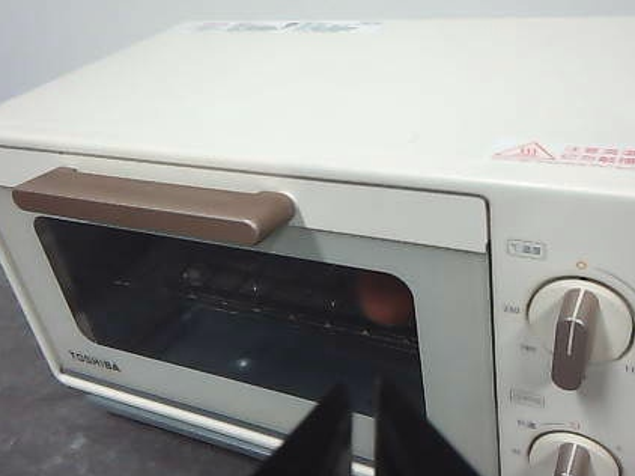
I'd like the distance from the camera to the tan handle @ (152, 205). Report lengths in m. The depth is 0.280 m.
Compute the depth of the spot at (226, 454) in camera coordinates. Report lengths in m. The depth is 0.416 m.
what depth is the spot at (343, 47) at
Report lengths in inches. Maybe 15.5 in.
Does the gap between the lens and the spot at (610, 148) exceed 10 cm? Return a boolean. true
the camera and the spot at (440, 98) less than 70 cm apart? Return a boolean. true
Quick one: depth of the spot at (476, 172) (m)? Roughly 0.231 m.
